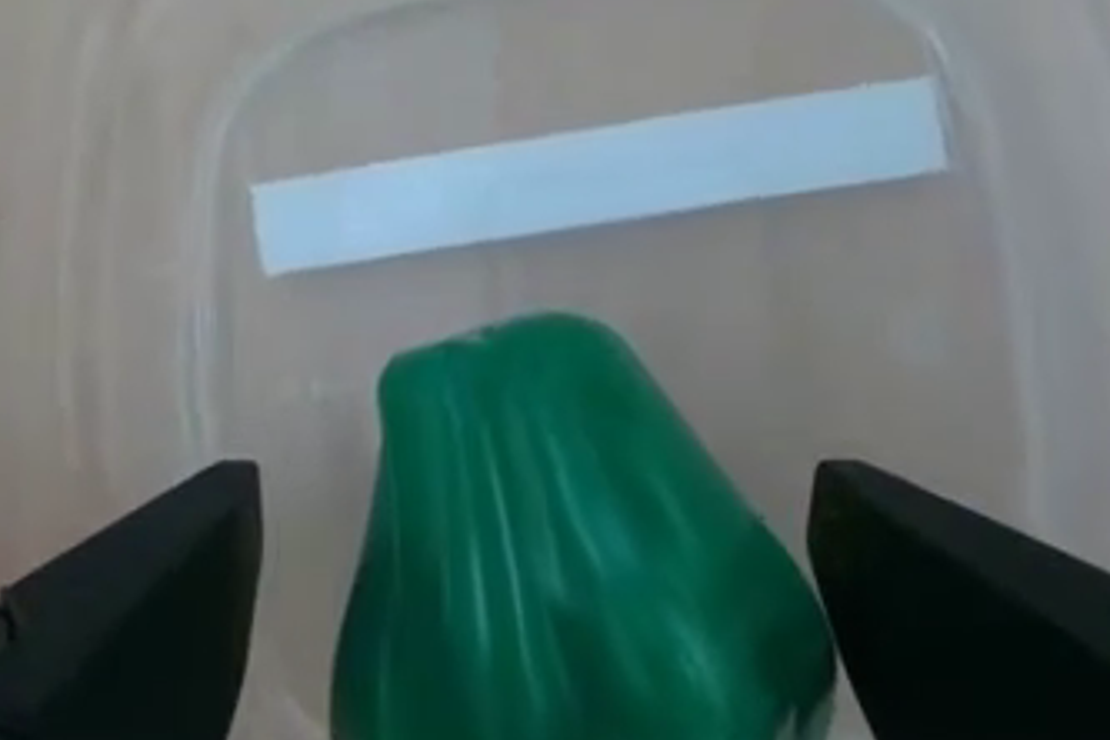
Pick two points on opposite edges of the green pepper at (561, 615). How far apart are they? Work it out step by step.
Actual size ≈ 4.4 cm
Opposite edges: (356, 583), (836, 660)
Size in the image = sqrt((836 - 356)^2 + (660 - 583)^2) = 486 px
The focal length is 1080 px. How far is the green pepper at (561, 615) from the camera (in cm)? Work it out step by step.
Depth = focal length * actual size / size in the image = 1080 * 4.4 / 486 = 9.8 cm
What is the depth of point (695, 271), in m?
0.14
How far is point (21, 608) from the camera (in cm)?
7.4
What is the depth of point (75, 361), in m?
0.14
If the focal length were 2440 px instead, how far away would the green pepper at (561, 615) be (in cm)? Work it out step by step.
Depth = focal length * actual size / size in the image = 2440 * 4.4 / 486 = 22.1 cm
